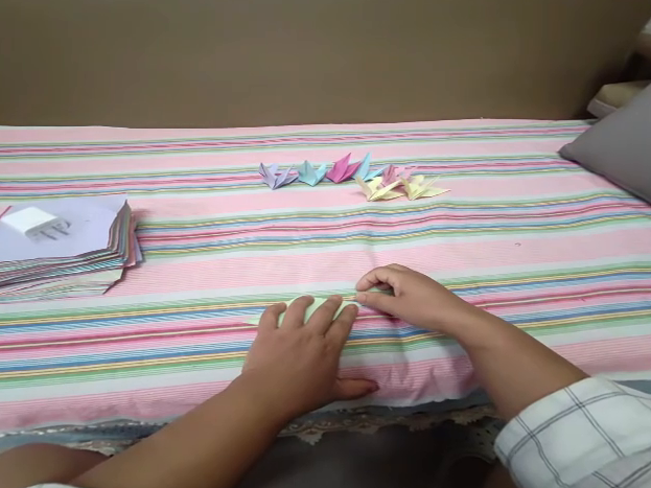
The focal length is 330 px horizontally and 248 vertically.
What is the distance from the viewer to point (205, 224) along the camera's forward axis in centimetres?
46.0

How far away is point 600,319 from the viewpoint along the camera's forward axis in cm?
39.1

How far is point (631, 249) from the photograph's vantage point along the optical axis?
1.563 ft

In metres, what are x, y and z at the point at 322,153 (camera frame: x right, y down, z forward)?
(-0.006, -0.207, 0.546)

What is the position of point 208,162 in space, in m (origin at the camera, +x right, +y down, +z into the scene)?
(-0.210, -0.196, 0.564)

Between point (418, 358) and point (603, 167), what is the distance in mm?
594

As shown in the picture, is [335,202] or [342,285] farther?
[335,202]

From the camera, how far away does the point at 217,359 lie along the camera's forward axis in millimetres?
348

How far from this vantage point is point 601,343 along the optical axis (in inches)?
14.81

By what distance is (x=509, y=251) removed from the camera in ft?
1.52

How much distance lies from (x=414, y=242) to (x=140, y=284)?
0.35 m

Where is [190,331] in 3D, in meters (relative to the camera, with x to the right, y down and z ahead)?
(-0.141, 0.118, 0.354)

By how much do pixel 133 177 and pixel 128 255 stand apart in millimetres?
263

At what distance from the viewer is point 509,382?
0.928 ft

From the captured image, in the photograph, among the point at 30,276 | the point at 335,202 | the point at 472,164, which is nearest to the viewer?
the point at 30,276

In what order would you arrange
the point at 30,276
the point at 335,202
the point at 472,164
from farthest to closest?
the point at 472,164, the point at 335,202, the point at 30,276

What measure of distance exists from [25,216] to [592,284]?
0.66 metres

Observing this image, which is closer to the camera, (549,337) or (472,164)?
(549,337)

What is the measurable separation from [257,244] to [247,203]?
10.7 cm

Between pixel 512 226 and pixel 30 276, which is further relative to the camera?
pixel 512 226

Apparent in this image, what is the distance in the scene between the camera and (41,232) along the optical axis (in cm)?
34.7

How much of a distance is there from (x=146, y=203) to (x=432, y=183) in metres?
0.45

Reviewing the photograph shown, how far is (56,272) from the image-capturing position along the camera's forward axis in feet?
1.16
